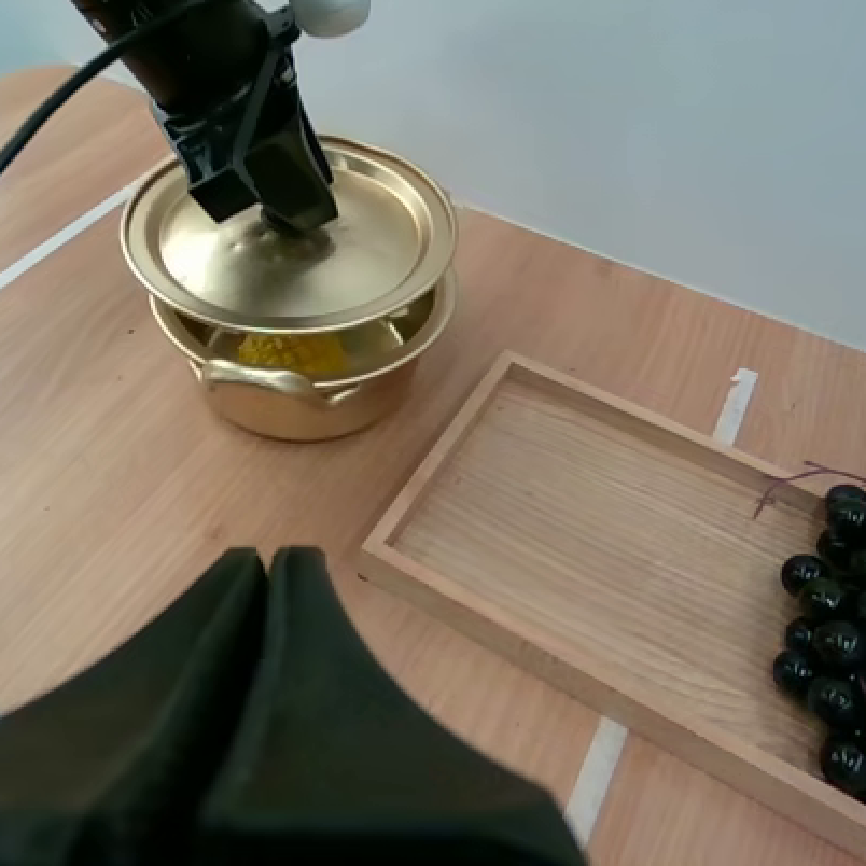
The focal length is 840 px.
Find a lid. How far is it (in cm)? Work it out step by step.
Pixel: (242, 274)
Edge pixels: (130, 264), (454, 214)
Size in pixels = √((454 − 130)² + (264 − 214)²) = 328 px
Physical size ≈ 16.8 cm
Distance from the camera = focal length × physical size / size in pixels = 840 × 16.8 / 328 = 43.0 cm
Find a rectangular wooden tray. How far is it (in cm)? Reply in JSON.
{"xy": [578, 531], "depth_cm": 42.0}
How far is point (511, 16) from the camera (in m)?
0.519
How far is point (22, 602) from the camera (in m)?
0.391
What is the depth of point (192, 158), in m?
0.344
